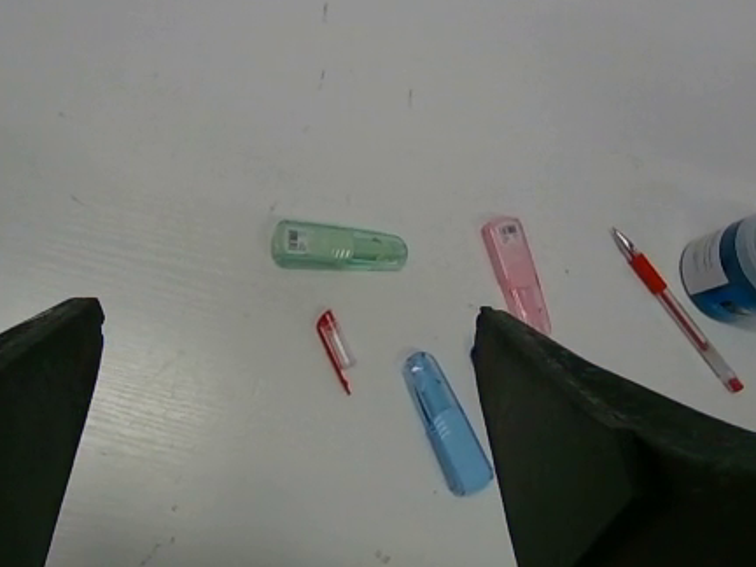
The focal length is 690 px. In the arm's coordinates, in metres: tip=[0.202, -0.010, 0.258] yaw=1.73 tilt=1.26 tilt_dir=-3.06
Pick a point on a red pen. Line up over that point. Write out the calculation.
Red pen: at (636, 258)
Where the gripper would land: (187, 430)
Offset right in the image ≈ 0.298 m
Offset up in the image ≈ 0.126 m
Image right, in the arm's axes = (cos(yaw), sin(yaw)) = (cos(1.73), sin(1.73)) = (-0.159, 0.987)
Image up, in the arm's axes = (-sin(yaw), cos(yaw)) = (-0.987, -0.159)
Move = offset right × image right + offset up × image up = 0.298 × (-0.159, 0.987) + 0.126 × (-0.987, -0.159) = (-0.172, 0.274) m
Target = tip + move = (0.202, -0.010) + (-0.172, 0.274) = (0.030, 0.264) m
Length of the move = √((-0.172)² + 0.274²) = 0.324 m
Already lined up (within 0.02 m)? 0.324 ≥ 0.02, so no
